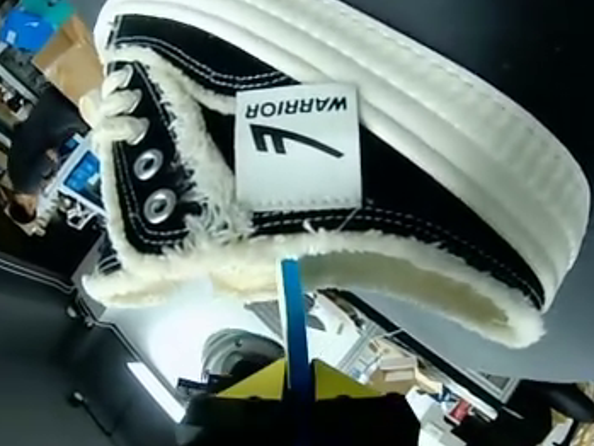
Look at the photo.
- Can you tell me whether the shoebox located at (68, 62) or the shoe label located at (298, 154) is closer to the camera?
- the shoe label
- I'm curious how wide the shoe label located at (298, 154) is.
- roughly 3.4 centimetres
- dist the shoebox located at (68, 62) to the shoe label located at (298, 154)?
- roughly 83.2 centimetres
